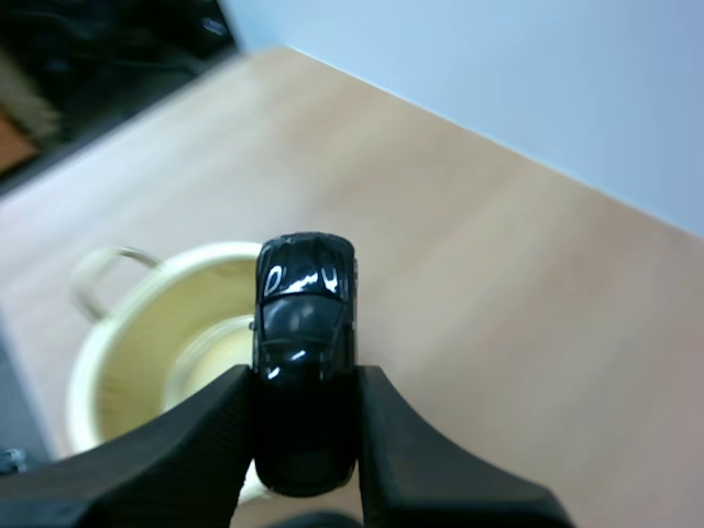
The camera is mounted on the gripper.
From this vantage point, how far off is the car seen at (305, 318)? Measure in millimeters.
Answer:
115
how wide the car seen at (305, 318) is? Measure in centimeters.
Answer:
2.8
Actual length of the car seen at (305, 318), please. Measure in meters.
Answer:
0.071
